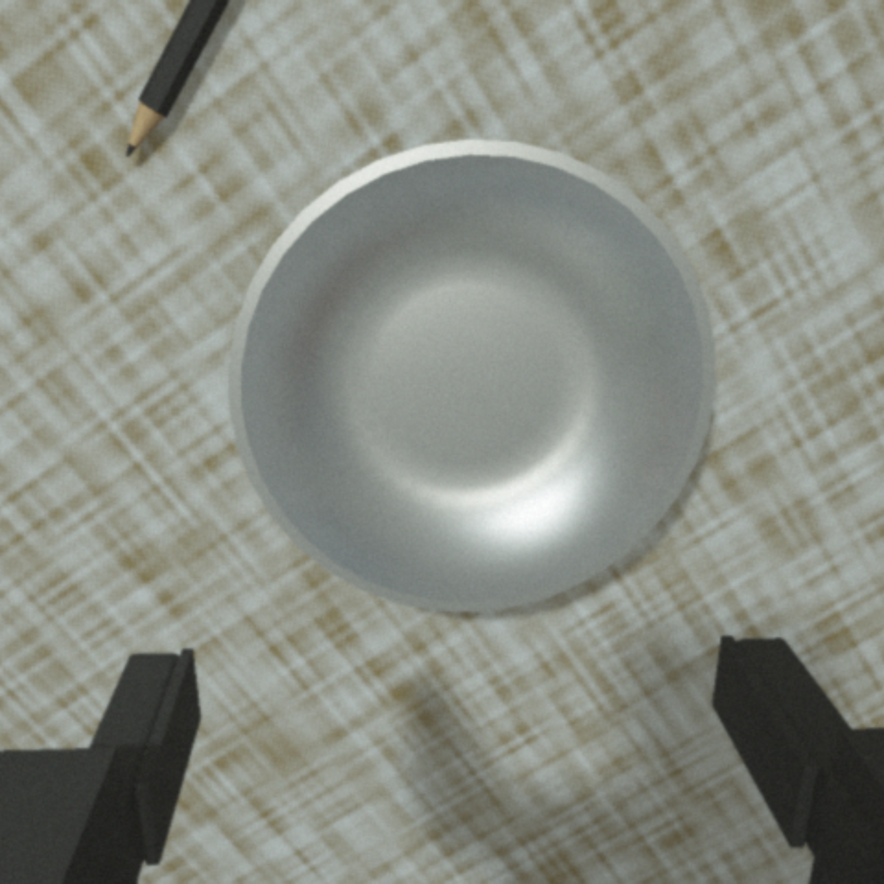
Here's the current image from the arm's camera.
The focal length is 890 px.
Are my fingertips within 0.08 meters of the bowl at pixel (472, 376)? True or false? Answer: false
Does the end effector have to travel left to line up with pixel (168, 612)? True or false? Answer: true
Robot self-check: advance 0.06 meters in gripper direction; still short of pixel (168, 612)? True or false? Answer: true
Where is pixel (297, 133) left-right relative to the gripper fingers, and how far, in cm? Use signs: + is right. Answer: -3.1
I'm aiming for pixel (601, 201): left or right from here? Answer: right
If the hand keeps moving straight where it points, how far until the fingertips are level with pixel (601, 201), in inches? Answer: 3.8
